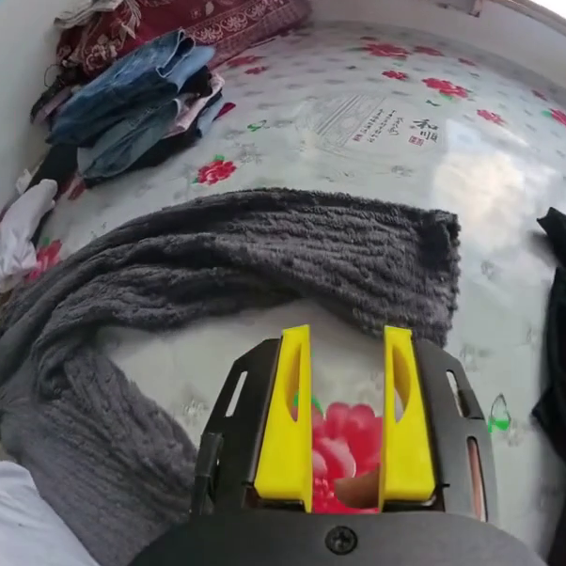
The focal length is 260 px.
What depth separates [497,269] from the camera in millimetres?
354

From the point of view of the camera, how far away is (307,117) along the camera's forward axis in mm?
650

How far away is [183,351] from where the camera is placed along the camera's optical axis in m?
0.392

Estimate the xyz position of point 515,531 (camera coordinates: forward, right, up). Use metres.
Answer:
(0.153, 0.312, -0.330)

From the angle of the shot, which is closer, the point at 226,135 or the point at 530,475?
the point at 530,475

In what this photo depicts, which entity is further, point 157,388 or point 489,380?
point 157,388

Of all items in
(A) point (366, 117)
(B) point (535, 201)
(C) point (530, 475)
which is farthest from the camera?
(A) point (366, 117)

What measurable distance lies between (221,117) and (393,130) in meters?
0.492

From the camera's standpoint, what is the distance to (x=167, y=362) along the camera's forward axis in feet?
1.277

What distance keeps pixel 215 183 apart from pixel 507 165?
2.261 feet

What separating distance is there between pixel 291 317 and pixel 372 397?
0.523ft

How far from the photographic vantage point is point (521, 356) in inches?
10.96

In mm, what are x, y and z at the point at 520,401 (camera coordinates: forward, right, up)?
(248, 336, -155)

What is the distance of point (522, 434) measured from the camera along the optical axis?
0.735 feet

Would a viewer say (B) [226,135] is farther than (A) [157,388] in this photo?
Yes

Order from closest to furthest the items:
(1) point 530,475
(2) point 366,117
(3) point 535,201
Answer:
1. (1) point 530,475
2. (3) point 535,201
3. (2) point 366,117

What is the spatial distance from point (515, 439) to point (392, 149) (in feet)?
2.002

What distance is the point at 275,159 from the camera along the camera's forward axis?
57.2 cm

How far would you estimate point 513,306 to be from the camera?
31.8 centimetres

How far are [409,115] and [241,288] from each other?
653mm

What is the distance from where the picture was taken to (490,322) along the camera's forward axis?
315 mm

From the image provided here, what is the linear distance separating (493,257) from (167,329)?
0.566 meters

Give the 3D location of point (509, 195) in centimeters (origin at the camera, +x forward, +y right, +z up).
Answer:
(43.2, 47.2, 22.2)
